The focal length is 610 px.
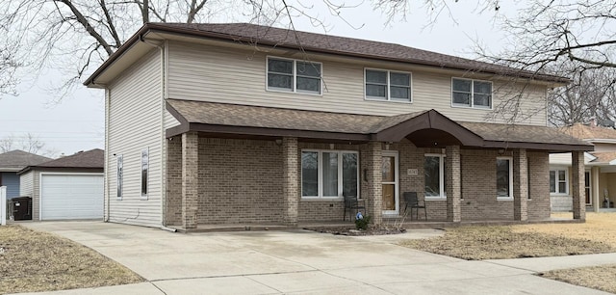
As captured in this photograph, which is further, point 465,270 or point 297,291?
point 465,270

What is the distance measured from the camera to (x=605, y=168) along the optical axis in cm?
3108

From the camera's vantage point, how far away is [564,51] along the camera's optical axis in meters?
9.72

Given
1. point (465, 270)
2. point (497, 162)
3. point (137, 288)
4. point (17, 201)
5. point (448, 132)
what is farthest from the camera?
point (17, 201)

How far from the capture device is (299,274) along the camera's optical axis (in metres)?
9.45

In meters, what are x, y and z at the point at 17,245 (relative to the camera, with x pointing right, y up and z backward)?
(-5.87, -1.98, -12.32)

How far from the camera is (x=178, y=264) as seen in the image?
392 inches

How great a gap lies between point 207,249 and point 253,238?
7.08ft

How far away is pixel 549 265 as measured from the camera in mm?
10891

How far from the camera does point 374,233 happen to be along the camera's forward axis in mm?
15633

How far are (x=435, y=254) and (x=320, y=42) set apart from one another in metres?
9.93

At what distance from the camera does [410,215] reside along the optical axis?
20.3 metres

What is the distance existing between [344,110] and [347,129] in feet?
6.82

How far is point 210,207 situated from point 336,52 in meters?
5.91

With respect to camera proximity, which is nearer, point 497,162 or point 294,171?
point 294,171

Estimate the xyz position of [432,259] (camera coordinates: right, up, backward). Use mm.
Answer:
(2329, -2095, -11383)

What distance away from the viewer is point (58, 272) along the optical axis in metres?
9.02

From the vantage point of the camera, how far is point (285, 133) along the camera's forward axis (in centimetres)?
1603

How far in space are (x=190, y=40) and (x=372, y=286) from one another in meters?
10.2

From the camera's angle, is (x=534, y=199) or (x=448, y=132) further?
(x=534, y=199)

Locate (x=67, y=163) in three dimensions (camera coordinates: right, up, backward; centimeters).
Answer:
(-1107, -73, -2809)

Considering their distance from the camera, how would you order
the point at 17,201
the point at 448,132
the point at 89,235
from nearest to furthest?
the point at 89,235 < the point at 448,132 < the point at 17,201

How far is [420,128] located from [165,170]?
285 inches
